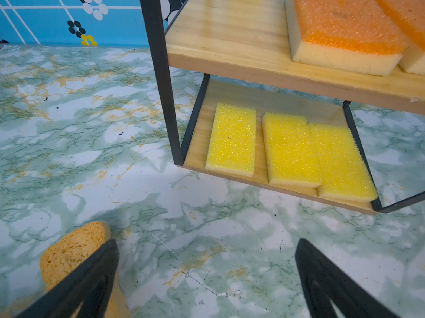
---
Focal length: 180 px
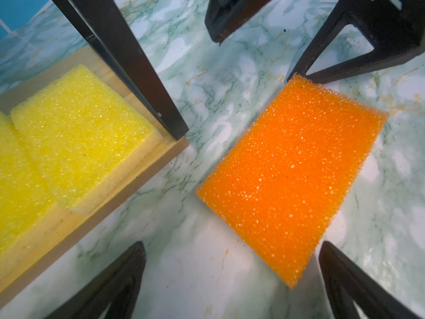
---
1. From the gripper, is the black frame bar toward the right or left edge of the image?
Left
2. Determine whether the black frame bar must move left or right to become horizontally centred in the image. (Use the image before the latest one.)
Left
